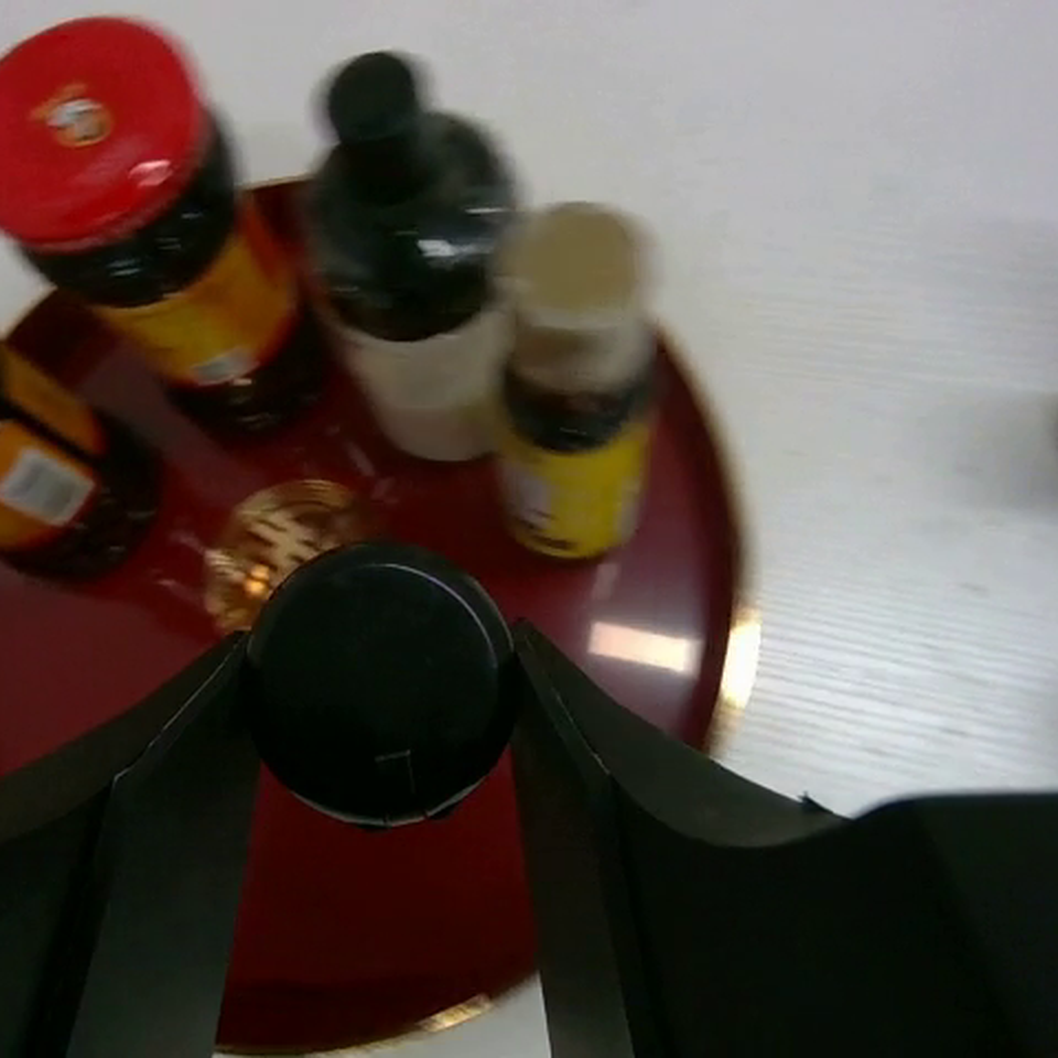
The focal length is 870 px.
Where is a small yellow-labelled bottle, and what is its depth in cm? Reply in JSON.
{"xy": [576, 430], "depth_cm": 19.5}
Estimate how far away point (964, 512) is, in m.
0.284
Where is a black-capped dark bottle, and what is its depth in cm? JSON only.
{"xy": [378, 673], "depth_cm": 12.4}
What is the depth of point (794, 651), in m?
0.282
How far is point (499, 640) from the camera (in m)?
0.127
